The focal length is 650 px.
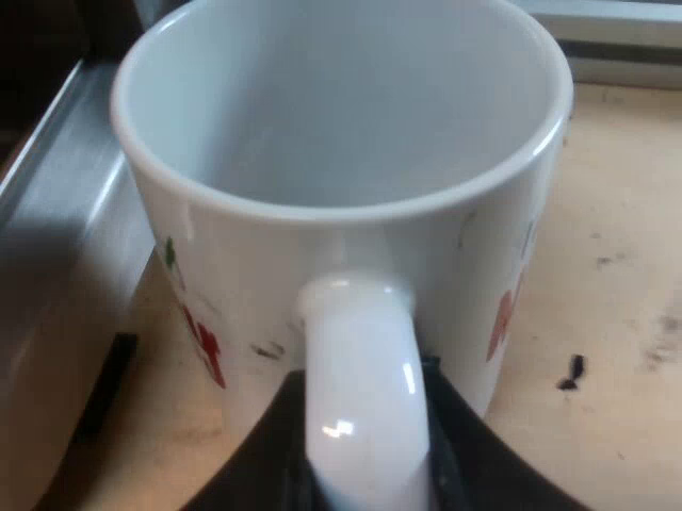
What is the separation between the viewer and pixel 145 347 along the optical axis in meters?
0.210

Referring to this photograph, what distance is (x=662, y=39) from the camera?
9.60 inches

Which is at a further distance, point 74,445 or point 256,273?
point 74,445

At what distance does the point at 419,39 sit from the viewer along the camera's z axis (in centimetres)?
15.1

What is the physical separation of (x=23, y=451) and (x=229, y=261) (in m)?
0.088

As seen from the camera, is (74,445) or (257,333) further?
(74,445)

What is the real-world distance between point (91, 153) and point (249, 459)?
0.399 feet

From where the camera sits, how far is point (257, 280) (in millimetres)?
107

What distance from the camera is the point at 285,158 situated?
0.173 m

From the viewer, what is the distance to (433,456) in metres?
0.083

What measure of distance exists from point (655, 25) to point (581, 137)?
0.047 metres

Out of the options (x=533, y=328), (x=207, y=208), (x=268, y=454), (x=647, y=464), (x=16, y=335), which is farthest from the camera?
(x=533, y=328)

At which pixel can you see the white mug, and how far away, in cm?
(341, 246), 10.1 cm

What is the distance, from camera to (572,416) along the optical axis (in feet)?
0.629

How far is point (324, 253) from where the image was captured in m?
0.102

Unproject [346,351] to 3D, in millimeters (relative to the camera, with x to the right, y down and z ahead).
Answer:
(-1, 12, 92)

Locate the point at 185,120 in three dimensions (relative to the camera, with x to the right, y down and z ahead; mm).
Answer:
(-36, -32, 144)

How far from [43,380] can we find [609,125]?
0.217 m
